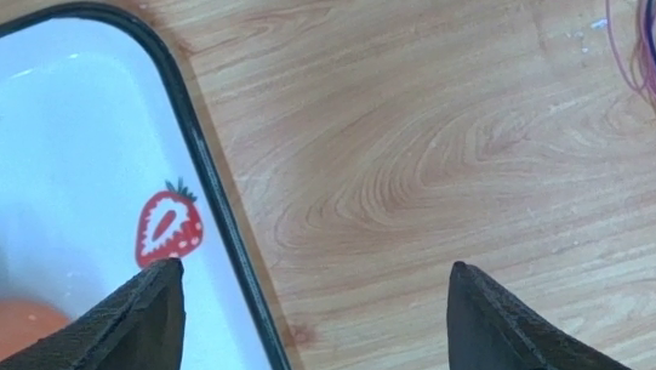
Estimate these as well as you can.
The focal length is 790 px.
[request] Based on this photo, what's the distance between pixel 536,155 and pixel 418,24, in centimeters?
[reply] 8.1
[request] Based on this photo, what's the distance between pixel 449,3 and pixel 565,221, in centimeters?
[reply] 11.4
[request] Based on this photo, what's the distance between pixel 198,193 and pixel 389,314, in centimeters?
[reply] 10.6
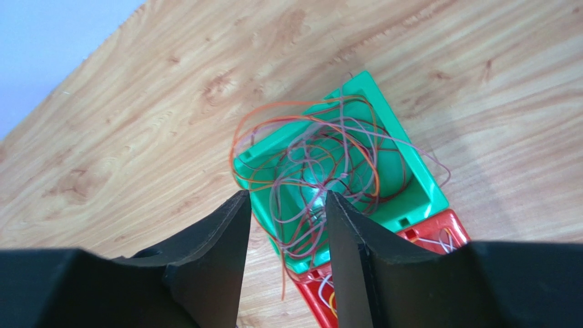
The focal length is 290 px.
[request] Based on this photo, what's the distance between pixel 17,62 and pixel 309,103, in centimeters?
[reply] 38.7
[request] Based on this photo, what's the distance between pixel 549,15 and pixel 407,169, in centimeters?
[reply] 16.8
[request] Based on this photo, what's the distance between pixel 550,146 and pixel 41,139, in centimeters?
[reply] 69.0
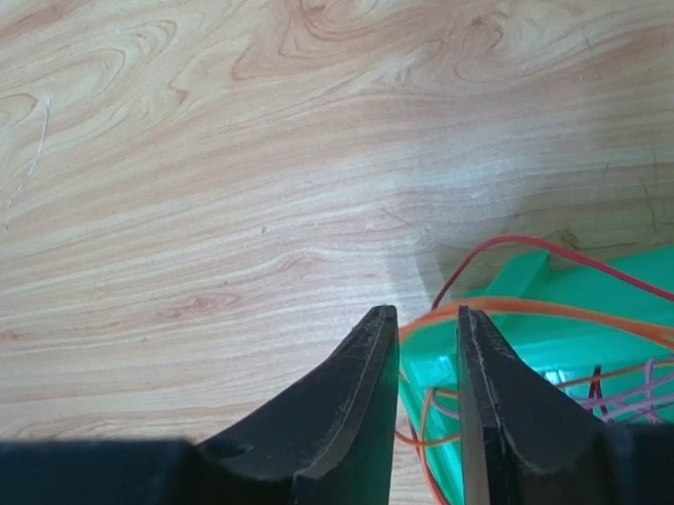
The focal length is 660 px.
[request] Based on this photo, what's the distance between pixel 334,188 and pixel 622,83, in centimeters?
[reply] 11.5
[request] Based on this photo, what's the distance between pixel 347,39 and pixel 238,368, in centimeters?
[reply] 16.4
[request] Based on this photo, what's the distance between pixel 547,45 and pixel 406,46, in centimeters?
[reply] 5.0
